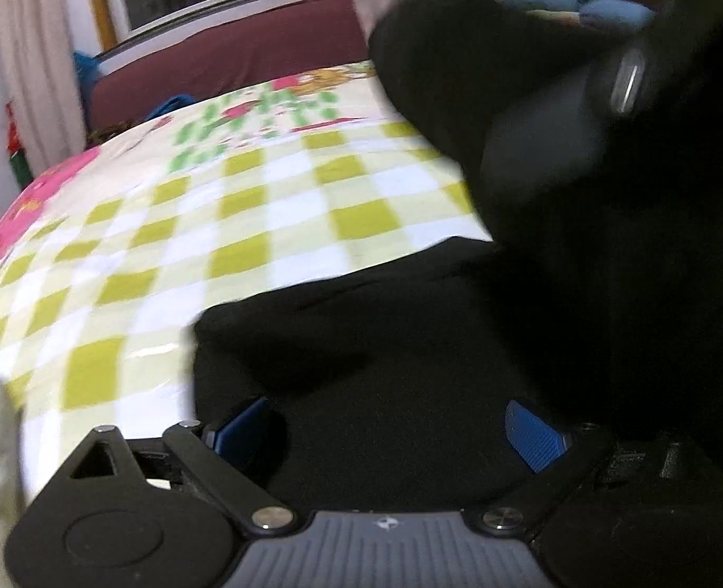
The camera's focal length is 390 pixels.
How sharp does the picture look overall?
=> Somewhat soft and blurry in places
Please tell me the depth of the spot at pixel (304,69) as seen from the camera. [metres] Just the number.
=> 1.772
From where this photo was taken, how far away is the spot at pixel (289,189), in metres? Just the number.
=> 0.404
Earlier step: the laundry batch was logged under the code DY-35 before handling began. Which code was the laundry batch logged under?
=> DY-35
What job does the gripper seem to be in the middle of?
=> Apparently handling or folding black fabric
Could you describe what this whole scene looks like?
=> A gripper with blue pads is over dark black fabric lying on a yellow-and-white checked cloth, with more black material looming at the right. Behind it, the cloth has a patterned area with green and pink designs. A maroon surface and a pale curtain are visible at the back.
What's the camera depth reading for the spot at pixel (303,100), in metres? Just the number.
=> 0.698
